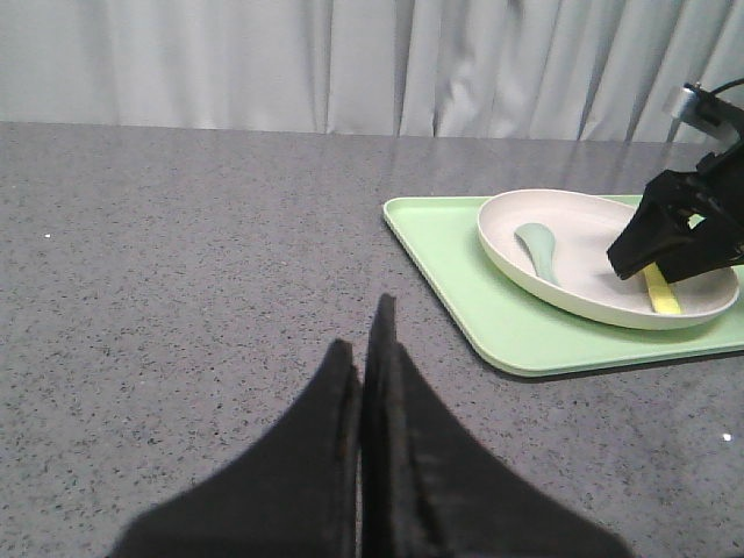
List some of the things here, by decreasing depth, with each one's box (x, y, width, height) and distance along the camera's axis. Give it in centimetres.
white plate: [478, 189, 261, 141]; 59.2 cm
light green plastic utensil: [515, 223, 44, 63]; 52.8 cm
green cutting board: [384, 196, 360, 182]; 42.4 cm

